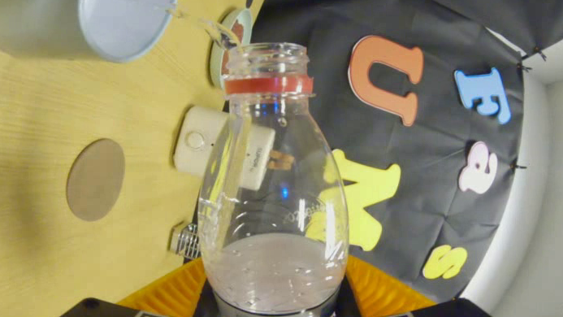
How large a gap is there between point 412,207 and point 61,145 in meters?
1.06

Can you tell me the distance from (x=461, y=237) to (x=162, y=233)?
1.24 metres

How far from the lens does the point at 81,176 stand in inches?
9.28

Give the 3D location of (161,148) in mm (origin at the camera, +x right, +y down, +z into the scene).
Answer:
(-200, -18, 412)

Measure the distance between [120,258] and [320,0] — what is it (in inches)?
40.77

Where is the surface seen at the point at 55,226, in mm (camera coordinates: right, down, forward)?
(-241, 87, 199)

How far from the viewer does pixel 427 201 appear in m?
0.95

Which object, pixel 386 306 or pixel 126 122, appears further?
pixel 126 122

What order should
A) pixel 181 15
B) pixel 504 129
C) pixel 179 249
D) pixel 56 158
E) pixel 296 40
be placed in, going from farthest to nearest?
1. pixel 504 129
2. pixel 296 40
3. pixel 179 249
4. pixel 181 15
5. pixel 56 158

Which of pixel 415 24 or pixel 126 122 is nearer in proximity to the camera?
pixel 126 122

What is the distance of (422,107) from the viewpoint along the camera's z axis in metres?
0.91

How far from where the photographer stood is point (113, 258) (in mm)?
324

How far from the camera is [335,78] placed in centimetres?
83.5

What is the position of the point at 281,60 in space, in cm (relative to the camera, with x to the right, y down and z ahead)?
(0.0, -4.2, 9.3)

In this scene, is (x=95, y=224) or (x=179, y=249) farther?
(x=179, y=249)

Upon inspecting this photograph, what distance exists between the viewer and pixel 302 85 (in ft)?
0.31

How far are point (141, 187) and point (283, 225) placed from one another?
14.32 inches

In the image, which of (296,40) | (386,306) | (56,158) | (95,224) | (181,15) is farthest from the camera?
(296,40)

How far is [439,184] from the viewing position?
0.95 meters

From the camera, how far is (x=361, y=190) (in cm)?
88.2

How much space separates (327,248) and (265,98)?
0.227 ft

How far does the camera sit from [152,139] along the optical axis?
37.4 cm

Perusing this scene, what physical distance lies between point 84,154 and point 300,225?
0.26 m
